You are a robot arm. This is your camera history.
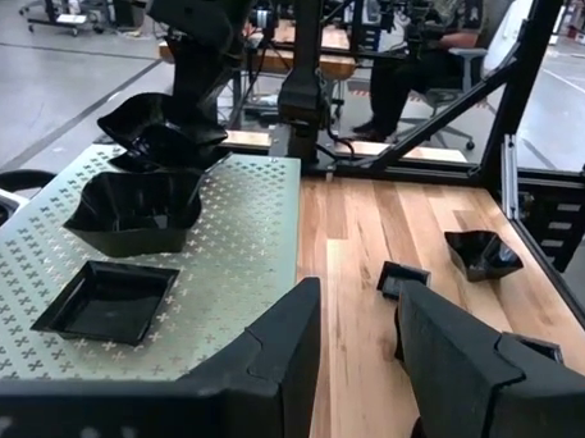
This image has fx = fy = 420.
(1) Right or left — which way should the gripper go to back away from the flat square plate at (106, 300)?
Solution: right
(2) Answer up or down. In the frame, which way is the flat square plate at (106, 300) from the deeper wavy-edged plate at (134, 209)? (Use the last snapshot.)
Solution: down
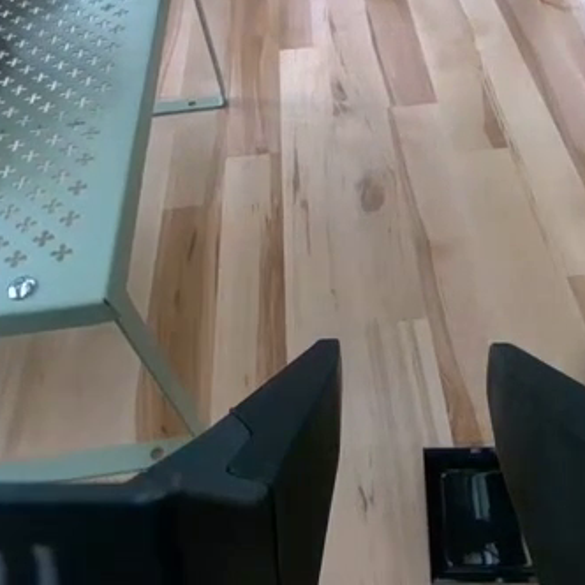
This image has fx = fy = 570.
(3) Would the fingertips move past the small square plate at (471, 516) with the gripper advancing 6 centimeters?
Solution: no
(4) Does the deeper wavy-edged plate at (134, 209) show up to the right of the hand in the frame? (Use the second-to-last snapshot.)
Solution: no
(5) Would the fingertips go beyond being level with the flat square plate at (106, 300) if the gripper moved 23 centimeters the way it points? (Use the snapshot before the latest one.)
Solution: yes
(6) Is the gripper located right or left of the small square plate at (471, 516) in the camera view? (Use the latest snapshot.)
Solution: left
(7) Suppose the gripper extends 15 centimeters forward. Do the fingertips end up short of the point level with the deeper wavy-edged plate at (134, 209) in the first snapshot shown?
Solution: yes
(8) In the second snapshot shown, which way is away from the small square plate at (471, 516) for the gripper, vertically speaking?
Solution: up
